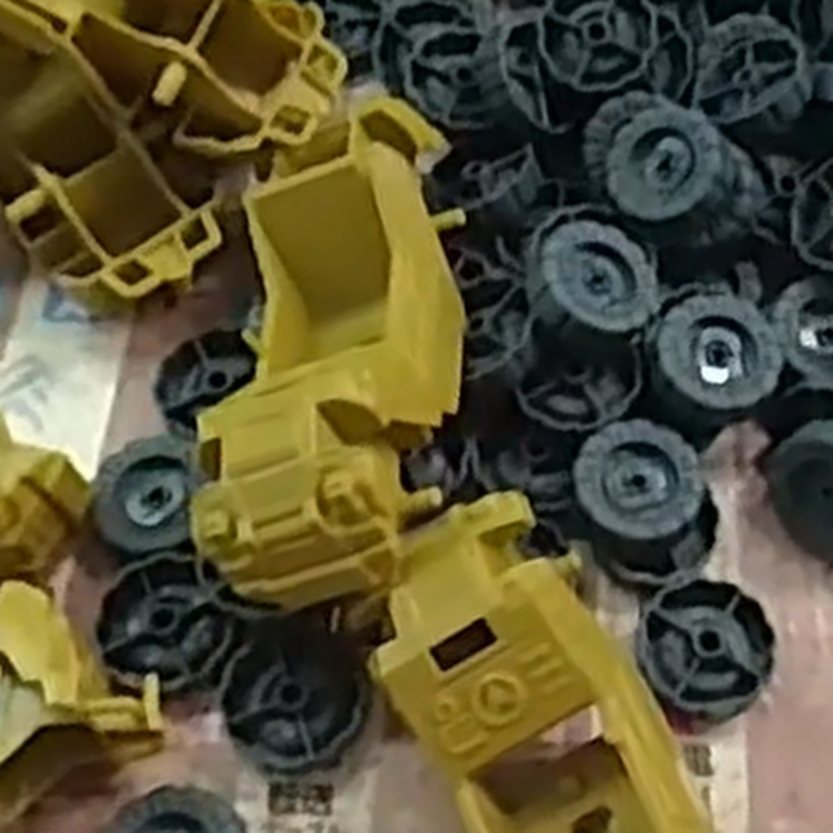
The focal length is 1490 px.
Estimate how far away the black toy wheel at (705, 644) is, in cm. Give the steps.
Edges: (702, 576), (702, 730)
True size ≈ 4.4 cm
Size in the image = 730 - 576 = 154 px
Distance = focal length * true size / size in the image = 1490 * 4.4 / 154 = 42.6 cm
